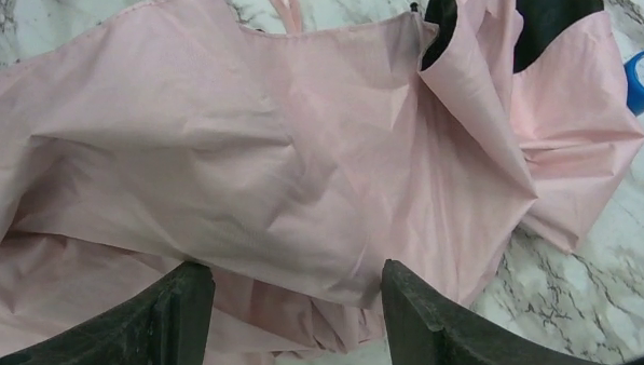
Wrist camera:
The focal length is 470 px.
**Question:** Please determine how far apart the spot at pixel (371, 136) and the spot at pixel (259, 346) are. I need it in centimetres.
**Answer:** 9.6 centimetres.

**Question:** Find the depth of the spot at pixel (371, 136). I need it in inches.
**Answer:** 7.0 inches.

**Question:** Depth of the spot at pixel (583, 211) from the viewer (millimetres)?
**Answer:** 235 millimetres.

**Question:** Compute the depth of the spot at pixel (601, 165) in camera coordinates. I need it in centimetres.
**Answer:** 23.5 centimetres.

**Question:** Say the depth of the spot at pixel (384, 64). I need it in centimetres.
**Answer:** 17.8 centimetres.

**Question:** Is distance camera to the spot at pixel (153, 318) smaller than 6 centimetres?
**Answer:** No.

